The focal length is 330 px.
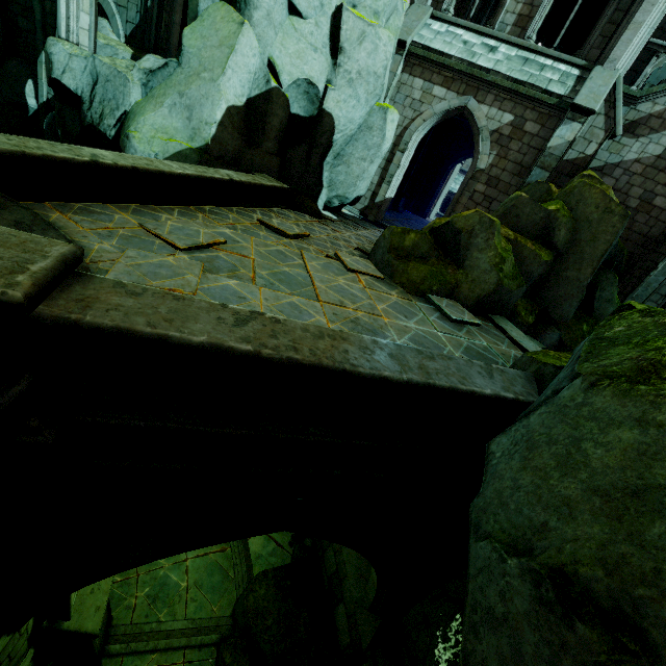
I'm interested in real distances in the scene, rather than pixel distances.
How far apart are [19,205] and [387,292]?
6.26 m

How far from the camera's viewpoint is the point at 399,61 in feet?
41.2

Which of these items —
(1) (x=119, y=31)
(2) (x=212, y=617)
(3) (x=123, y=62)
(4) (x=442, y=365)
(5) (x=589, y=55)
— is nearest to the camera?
(4) (x=442, y=365)

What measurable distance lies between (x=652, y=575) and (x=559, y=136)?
1389 centimetres

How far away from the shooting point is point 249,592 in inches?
316

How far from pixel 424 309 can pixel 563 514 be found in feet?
18.6

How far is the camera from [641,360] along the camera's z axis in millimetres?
2623

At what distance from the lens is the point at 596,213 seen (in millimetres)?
9703

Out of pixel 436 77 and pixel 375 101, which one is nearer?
pixel 375 101

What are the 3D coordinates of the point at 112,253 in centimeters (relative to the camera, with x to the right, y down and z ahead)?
(-304, -110, 460)

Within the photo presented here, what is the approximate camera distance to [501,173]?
12.5 metres

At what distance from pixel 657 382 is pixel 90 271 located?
562cm

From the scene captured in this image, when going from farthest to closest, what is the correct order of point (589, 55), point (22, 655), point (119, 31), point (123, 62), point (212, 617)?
point (119, 31) → point (589, 55) → point (123, 62) → point (212, 617) → point (22, 655)

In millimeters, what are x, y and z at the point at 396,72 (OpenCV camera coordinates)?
(2431, -9901, 12648)

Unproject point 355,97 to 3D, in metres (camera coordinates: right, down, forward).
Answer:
(0.71, -7.44, 10.51)

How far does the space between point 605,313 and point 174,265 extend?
12.4 m

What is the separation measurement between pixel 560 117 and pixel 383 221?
23.7 feet

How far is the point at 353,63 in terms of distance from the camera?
391 inches

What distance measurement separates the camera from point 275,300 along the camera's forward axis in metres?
5.16

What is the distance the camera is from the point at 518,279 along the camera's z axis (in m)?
8.80

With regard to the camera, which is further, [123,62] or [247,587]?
[123,62]

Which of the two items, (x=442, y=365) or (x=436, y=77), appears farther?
(x=436, y=77)

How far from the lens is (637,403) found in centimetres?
227
